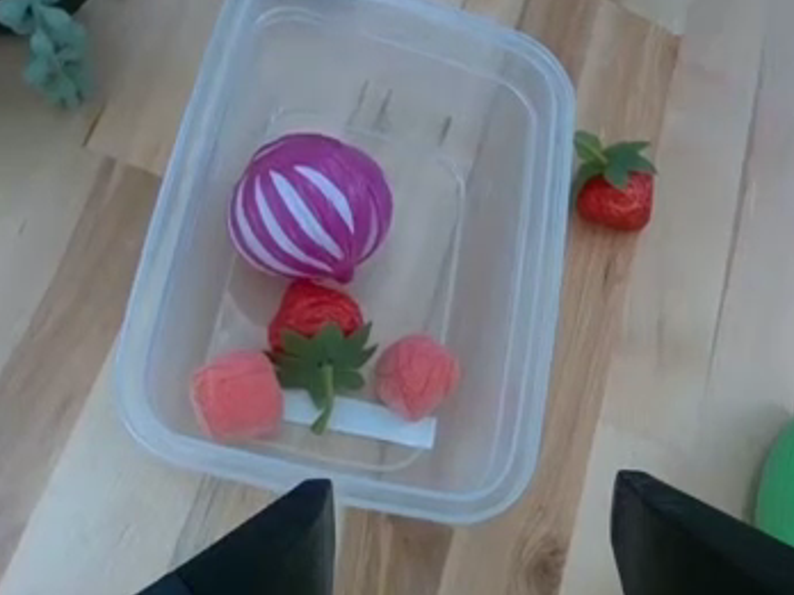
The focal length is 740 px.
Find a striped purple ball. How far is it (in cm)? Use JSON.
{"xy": [311, 210], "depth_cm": 22.3}
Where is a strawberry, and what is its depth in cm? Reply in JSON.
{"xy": [614, 169], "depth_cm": 28.9}
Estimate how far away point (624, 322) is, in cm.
30.3
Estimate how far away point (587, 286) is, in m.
0.302
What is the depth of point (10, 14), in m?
0.214
